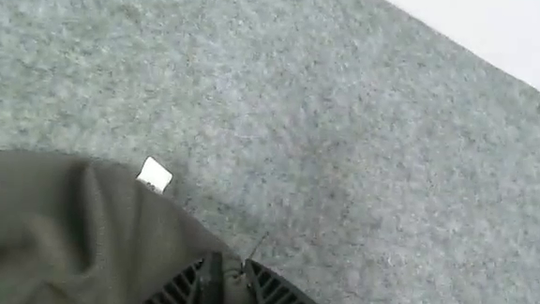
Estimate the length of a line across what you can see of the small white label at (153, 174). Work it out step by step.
Real size ~ 1.4 cm
Opposite edges: (142, 167), (168, 184)
Size in pixels = sqrt((168 - 142)**2 + (184 - 167)**2) = 31 px
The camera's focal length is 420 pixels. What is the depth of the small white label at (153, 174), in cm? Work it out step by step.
Distance = focal length * real size / size in pixels = 420 * 1.4 / 31 = 19.0 cm
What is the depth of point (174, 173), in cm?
19.6
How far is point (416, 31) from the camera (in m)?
0.273
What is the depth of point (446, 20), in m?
0.286
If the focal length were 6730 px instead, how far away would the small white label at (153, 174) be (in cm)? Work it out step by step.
Distance = focal length * real size / size in pixels = 6730 * 1.4 / 31 = 303.9 cm
